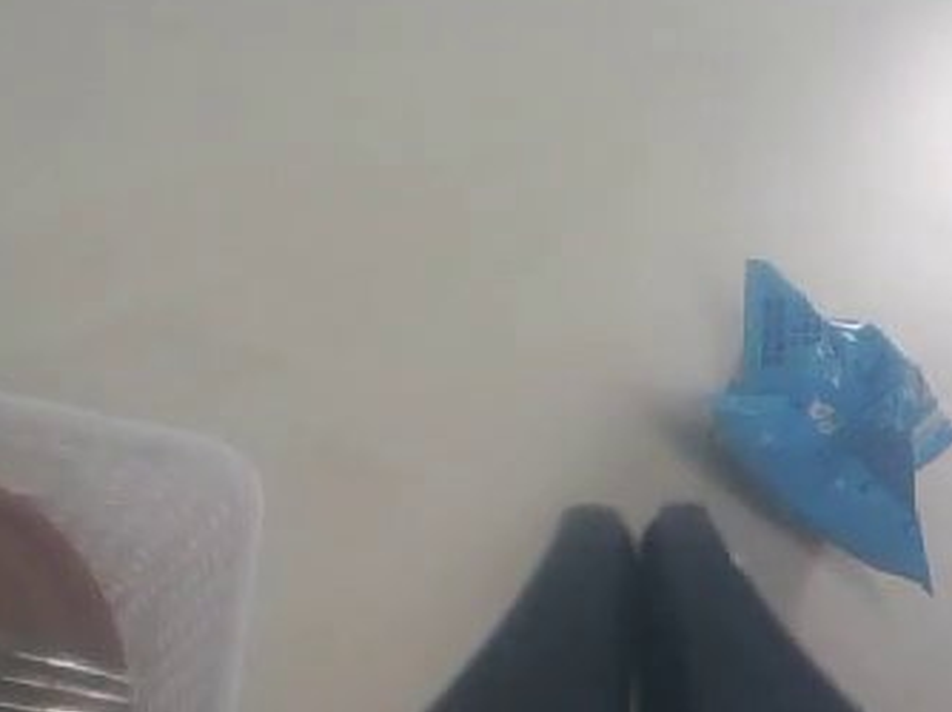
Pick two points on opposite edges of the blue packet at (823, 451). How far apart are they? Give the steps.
Real size ≈ 8.3 cm
Edge pixels: (787, 513), (887, 344)
Apparent size = √((887 - 787)² + (513 - 344)²) = 196 px
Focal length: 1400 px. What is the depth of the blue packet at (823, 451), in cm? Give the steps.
Depth = focal length × real size / apparent size = 1400 × 8.3 / 196 = 59.3 cm
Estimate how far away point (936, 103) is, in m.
0.827
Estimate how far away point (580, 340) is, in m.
0.585
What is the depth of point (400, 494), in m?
0.502
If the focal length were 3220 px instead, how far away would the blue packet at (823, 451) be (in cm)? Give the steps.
Depth = focal length × real size / apparent size = 3220 × 8.3 / 196 = 136.4 cm
